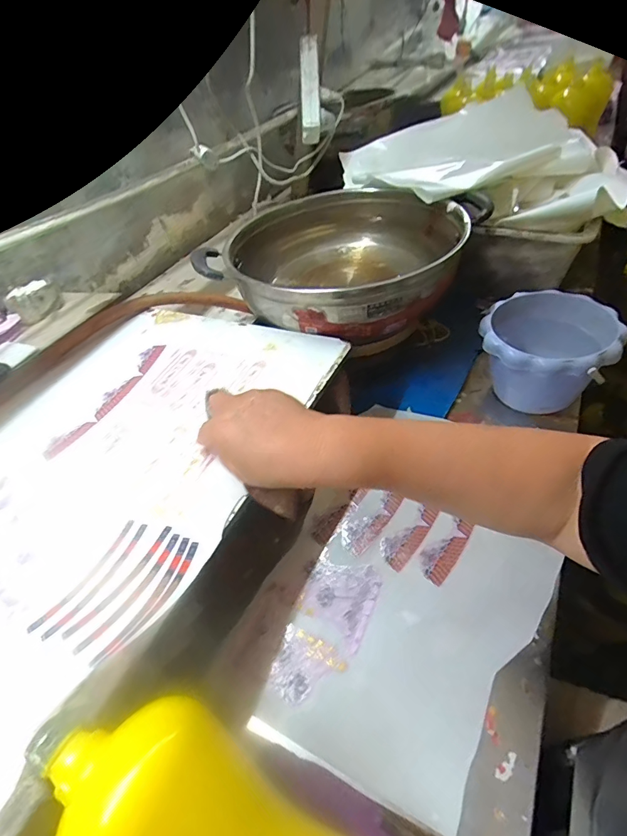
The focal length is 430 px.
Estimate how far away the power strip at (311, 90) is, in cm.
79.1
